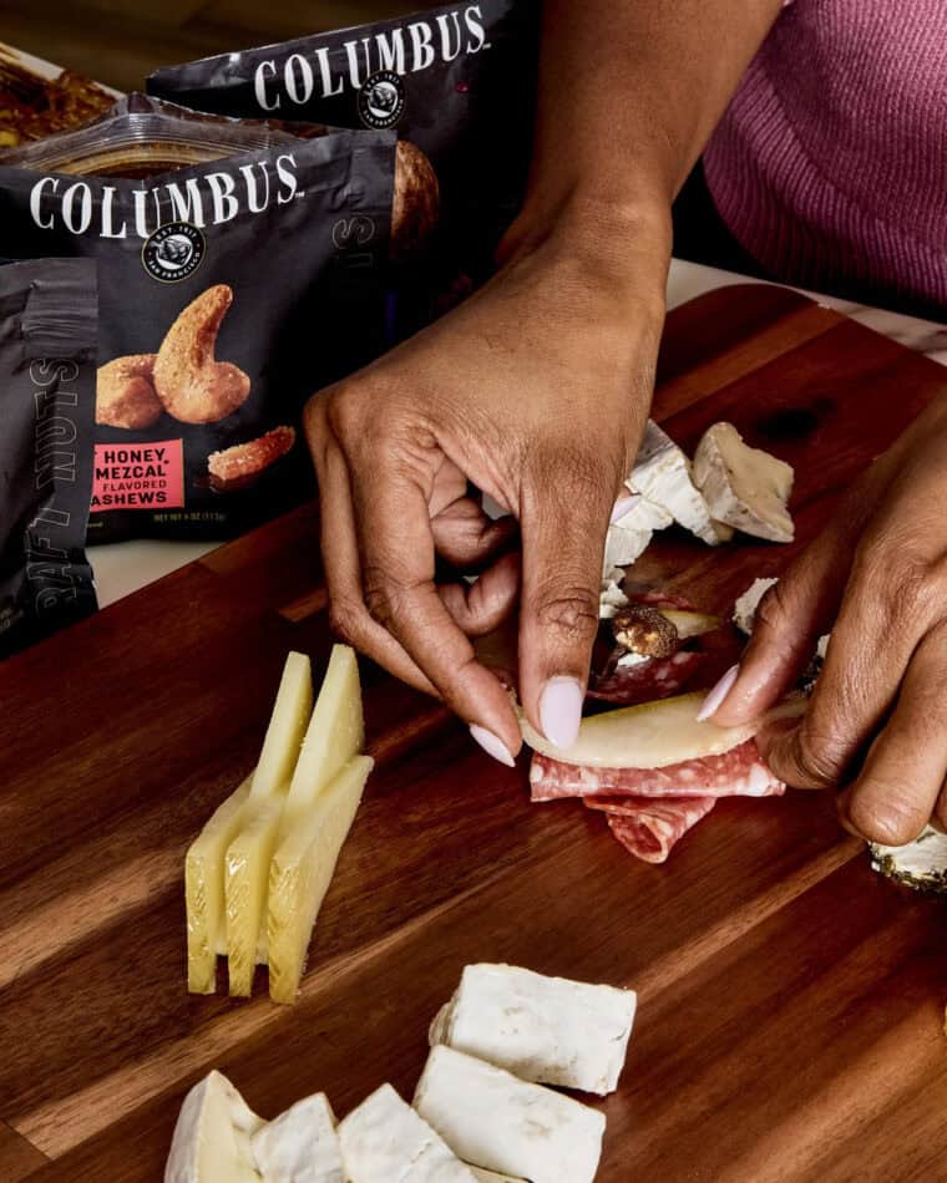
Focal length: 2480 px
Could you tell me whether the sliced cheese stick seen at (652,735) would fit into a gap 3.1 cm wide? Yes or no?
Yes
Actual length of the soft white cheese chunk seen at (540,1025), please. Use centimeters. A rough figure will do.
Estimated 5 cm.
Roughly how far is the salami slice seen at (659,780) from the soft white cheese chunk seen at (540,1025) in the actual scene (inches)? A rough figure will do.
Approximately 4 in.
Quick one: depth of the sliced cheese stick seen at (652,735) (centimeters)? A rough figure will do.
71 cm or so.
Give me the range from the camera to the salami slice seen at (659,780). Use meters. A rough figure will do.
The depth is 0.71 m.
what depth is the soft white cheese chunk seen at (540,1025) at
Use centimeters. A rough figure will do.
About 64 cm.
